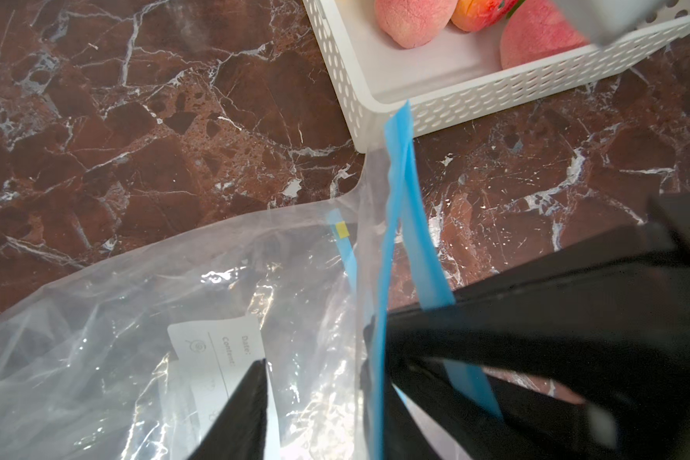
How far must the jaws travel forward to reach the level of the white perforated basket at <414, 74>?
25.5cm
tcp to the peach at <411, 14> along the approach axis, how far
23.6cm
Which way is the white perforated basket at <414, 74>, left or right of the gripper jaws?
right
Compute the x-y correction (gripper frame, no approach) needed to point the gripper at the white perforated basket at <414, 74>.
right: 10.6cm; up: 9.6cm
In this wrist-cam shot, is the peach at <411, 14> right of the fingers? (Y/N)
Y
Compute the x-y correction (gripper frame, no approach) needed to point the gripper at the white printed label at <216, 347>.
left: 8.4cm; down: 9.9cm
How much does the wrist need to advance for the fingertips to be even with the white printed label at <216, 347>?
9.3cm
